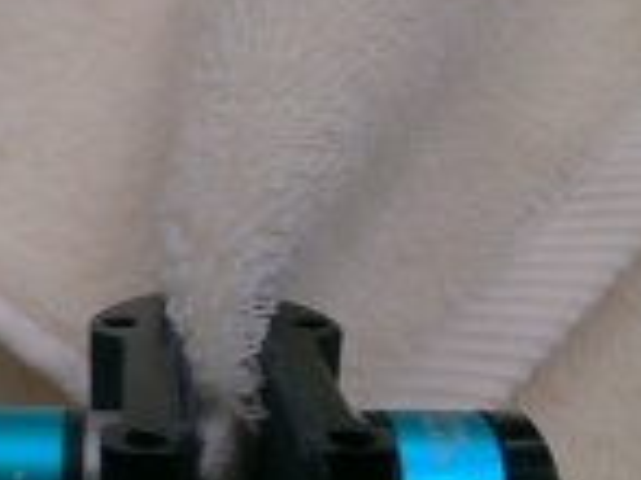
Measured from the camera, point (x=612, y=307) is seventeen centimetres away.
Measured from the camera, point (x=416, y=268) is seventeen centimetres away.
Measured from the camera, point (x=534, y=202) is eighteen centimetres away.
